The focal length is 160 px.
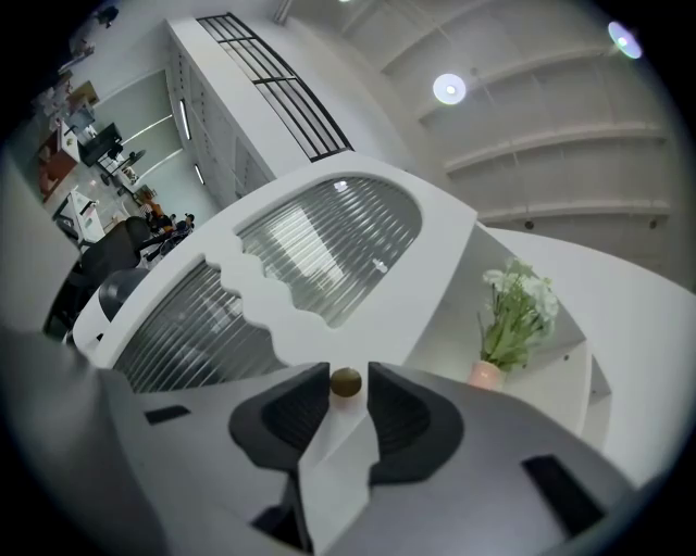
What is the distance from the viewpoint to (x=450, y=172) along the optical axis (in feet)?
11.37

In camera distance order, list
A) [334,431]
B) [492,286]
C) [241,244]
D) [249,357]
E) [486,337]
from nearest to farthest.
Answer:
[334,431]
[249,357]
[241,244]
[486,337]
[492,286]

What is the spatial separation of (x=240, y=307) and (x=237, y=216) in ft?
0.44

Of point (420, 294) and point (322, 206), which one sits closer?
point (420, 294)

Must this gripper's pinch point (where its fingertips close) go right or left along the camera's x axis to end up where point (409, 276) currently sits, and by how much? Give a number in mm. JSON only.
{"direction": "right", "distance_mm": 75}

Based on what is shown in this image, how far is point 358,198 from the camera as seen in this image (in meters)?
0.24

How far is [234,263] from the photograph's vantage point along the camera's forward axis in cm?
16.2

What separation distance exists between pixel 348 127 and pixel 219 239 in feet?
10.25

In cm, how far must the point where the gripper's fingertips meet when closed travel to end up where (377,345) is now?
4.5

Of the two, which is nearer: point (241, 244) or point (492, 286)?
point (241, 244)

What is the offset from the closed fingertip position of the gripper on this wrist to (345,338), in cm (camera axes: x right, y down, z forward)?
(0.4, -0.2, 3.0)

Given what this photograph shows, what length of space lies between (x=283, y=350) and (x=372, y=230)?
0.17 metres

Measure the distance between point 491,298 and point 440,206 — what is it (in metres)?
0.21

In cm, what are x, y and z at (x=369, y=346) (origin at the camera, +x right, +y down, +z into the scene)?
(1.8, 5.8, 13.5)

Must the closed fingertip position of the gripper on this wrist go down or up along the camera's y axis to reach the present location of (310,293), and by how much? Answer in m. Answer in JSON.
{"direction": "up", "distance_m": 0.039}

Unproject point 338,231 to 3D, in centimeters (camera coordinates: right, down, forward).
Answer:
(-1.3, -6.2, 20.5)

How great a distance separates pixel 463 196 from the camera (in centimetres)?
366.6

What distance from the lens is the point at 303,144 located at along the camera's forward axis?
1.70 m

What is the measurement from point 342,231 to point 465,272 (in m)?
0.28

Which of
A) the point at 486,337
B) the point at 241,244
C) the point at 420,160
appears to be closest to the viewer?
the point at 241,244

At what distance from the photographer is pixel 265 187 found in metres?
0.22

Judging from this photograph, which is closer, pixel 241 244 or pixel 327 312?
pixel 327 312

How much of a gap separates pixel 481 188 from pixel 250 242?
5.18 metres

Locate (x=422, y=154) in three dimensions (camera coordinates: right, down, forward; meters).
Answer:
(1.677, -2.849, 3.011)

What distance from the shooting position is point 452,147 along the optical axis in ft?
9.72

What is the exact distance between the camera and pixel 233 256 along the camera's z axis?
166mm

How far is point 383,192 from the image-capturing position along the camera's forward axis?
254mm
